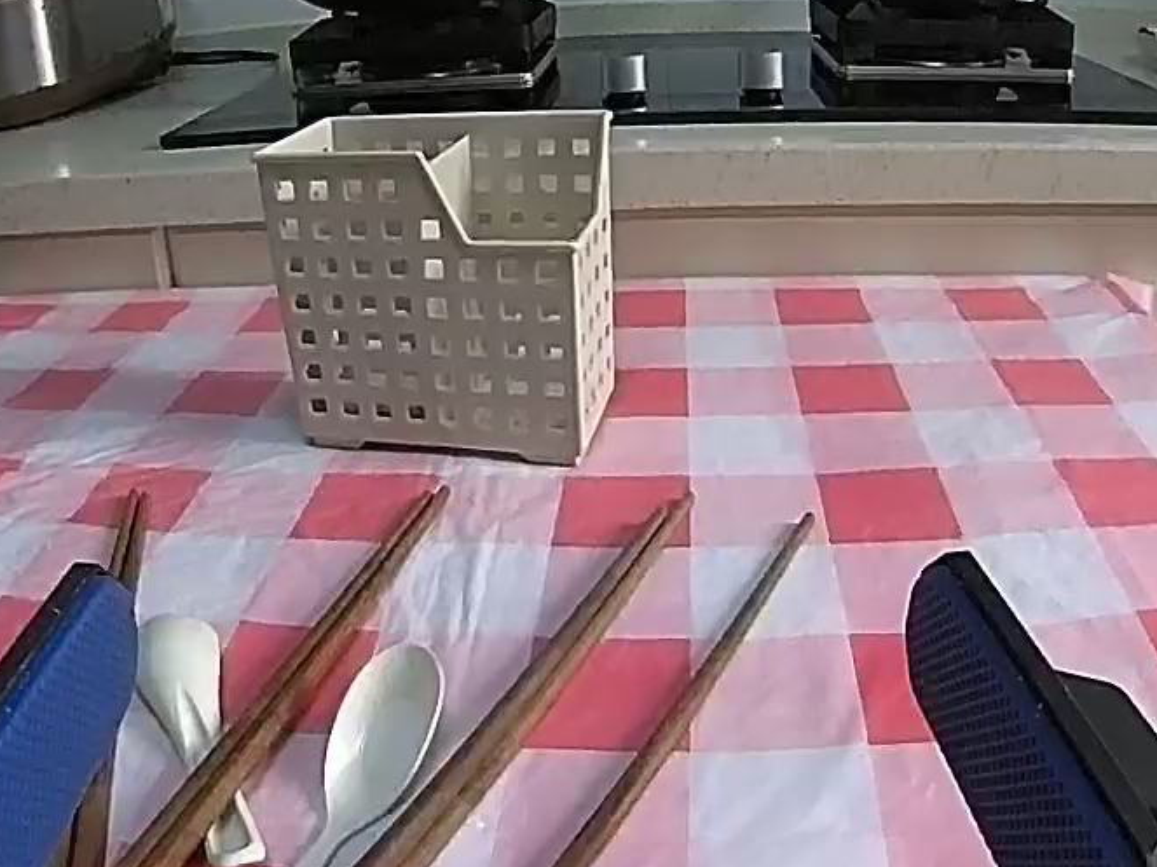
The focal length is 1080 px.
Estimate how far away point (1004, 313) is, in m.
0.616
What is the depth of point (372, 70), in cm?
90.2
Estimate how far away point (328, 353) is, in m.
0.498
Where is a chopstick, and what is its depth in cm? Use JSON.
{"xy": [397, 860], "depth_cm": 26.6}
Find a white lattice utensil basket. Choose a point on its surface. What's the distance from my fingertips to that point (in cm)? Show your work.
Where the fingertips would meet: at (533, 590), depth ≈ 12.9 cm
White lattice utensil basket: at (445, 253), depth ≈ 46.2 cm
Ahead = object depth - fingertip depth = 46.2 - 12.9 = 33.3 cm
Right of the fingertips ≈ -3.5 cm
Down from the fingertips ≈ -5.3 cm
Straight-line distance = sqrt(ahead^2 + right^2 + down^2) = sqrt(33.3^2 + (-3.5)^2 + (-5.3)^2) = 33.9 cm
